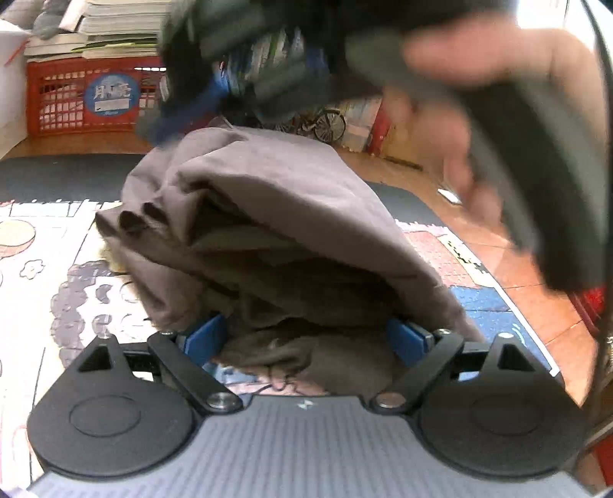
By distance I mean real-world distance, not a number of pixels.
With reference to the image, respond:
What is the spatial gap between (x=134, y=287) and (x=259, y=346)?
0.298ft

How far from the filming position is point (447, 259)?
0.301m

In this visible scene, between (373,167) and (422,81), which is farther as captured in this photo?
(373,167)

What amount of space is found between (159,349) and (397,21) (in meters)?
0.131

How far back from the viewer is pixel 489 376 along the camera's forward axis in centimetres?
6.1

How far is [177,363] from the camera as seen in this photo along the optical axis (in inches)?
2.96

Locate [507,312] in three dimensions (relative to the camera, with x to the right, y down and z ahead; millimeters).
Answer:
(214, 69, 251)

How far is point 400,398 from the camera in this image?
0.198 ft

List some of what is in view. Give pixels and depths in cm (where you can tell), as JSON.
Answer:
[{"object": "brown garment", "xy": [276, 230]}, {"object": "small model bicycle", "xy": [326, 123], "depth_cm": 52.4}, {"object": "red crate", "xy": [92, 96], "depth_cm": 32.2}, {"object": "play mat", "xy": [50, 268]}]

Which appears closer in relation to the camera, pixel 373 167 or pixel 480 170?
pixel 480 170

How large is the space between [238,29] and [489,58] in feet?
0.270

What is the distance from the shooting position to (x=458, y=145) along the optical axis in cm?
7.3

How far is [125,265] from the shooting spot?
16.0cm

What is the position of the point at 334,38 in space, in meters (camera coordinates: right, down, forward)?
(0.009, -0.076, 0.084)

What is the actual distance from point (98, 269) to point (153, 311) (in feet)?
0.202

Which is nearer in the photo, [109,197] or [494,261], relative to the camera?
[109,197]

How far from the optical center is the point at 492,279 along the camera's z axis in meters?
0.298

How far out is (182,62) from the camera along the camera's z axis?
3.36 inches
